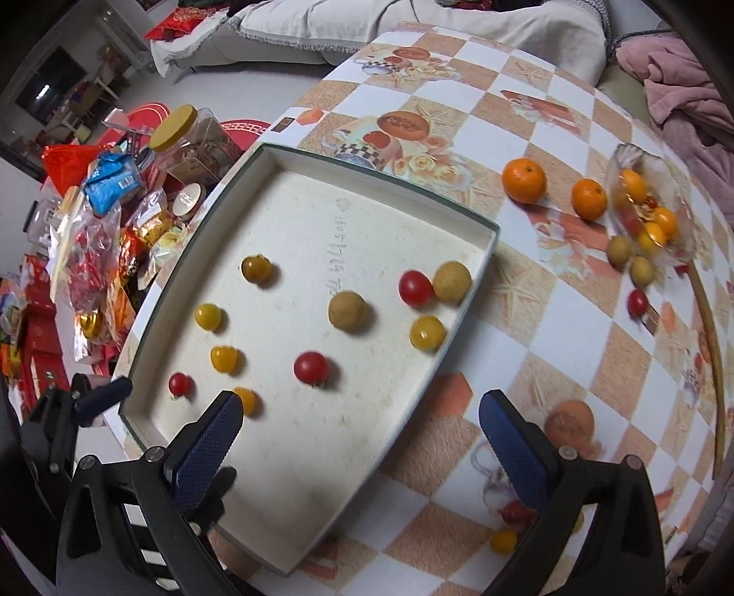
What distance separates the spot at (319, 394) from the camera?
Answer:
7.4 in
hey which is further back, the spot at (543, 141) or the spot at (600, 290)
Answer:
the spot at (543, 141)
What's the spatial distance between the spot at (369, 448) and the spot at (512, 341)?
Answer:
4.9 in
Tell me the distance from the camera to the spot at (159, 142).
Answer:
13.0 in
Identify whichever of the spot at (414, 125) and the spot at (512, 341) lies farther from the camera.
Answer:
the spot at (414, 125)
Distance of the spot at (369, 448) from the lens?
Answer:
6.9 in
